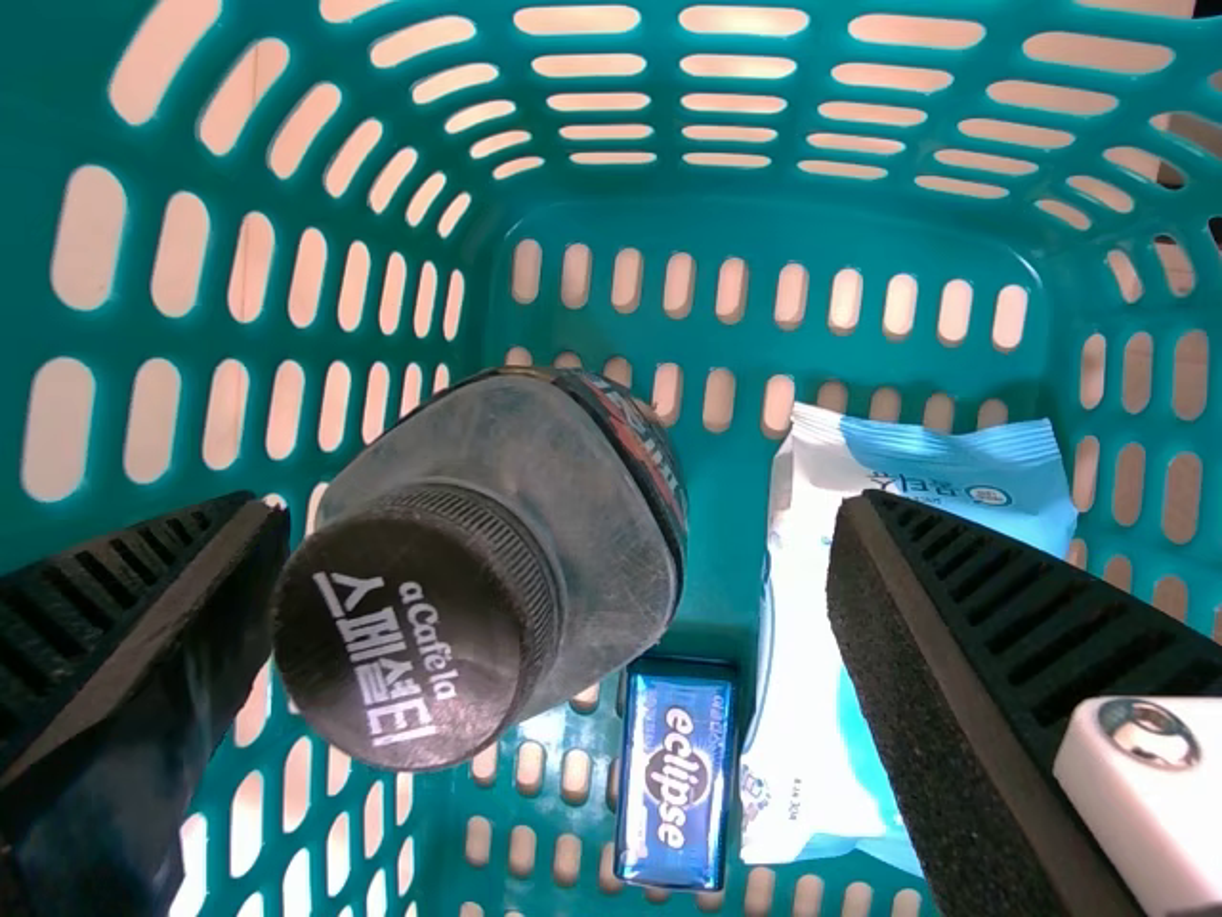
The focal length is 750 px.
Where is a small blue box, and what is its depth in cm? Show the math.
Pixel: (676, 772)
Edge pixels: (623, 771), (732, 777)
Span in the image = sqrt((732 - 623)**2 + (777 - 771)**2) = 109 px
Physical span ~ 3.6 cm
Depth = focal length * physical span / span in the image = 750 * 3.6 / 109 = 24.8 cm
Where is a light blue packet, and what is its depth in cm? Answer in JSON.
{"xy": [806, 660], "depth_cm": 21.7}
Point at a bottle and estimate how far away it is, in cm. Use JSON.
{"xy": [573, 516], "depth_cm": 12.4}
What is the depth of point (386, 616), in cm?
10.0
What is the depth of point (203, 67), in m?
0.127
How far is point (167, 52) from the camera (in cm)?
12.1
